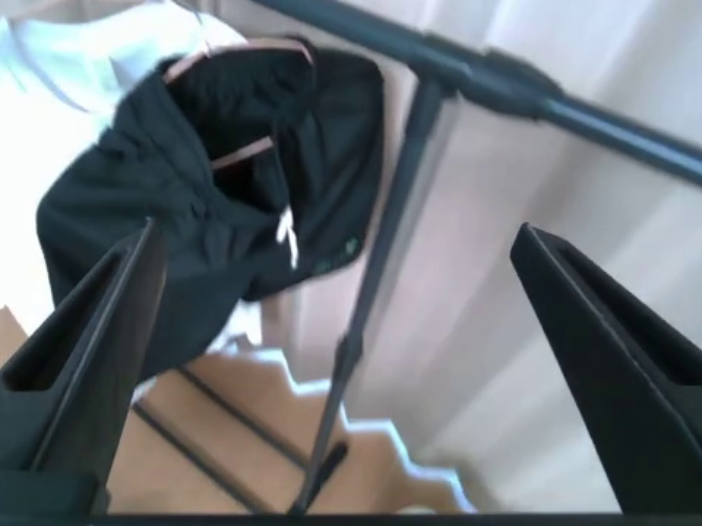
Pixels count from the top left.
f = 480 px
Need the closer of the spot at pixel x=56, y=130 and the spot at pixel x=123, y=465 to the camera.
The spot at pixel x=56, y=130 is in front.

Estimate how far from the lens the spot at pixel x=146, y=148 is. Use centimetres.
Roughly 50.2 cm.

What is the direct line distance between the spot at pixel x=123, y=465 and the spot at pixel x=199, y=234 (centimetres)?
I get 88.1 cm.

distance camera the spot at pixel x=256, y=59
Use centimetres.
That's 55.4 cm.

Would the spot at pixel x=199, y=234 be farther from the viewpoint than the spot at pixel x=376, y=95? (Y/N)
N

